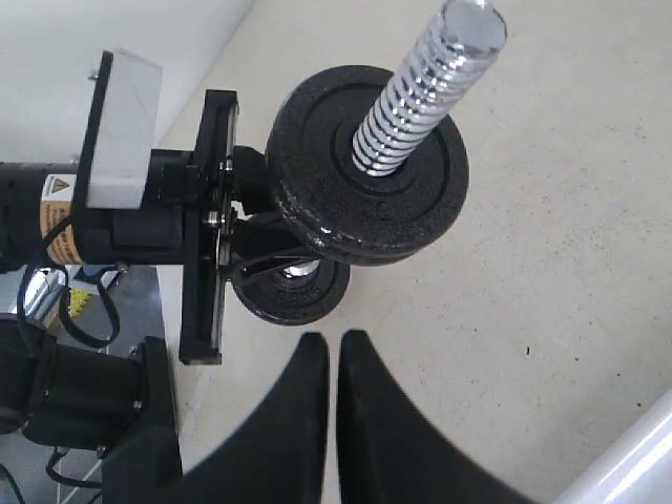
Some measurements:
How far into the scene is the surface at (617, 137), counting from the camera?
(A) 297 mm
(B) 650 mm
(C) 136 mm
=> (A) 297 mm
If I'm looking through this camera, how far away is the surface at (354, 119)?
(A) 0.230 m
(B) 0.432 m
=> (A) 0.230 m
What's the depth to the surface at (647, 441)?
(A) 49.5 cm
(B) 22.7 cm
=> (B) 22.7 cm
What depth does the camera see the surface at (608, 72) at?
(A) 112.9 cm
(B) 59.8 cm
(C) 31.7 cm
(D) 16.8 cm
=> (C) 31.7 cm
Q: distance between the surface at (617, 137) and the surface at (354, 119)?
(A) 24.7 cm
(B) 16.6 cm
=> (B) 16.6 cm
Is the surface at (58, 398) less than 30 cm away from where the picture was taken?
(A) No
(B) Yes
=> (A) No
